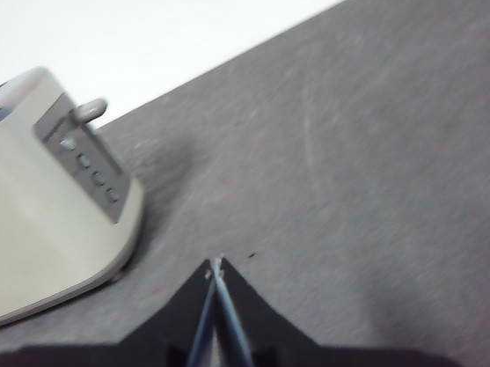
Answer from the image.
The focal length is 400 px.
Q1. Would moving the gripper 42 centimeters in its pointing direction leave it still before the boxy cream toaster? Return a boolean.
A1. False

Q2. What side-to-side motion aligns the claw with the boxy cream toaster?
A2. About 14.3 centimeters left.

